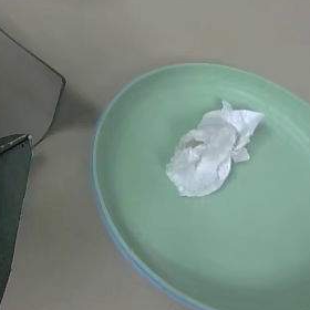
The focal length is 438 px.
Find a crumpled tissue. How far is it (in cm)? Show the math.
Location: (215, 150)
Edge pixels: (195, 129), (231, 164)
Size in pixels = sqrt((231 - 195)**2 + (164 - 129)**2) = 50 px
Real size ~ 3.6 cm
Depth = focal length * real size / size in pixels = 438 * 3.6 / 50 = 31.5 cm
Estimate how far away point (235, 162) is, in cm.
31.0
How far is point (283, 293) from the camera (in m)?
0.259
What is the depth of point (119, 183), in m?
0.286
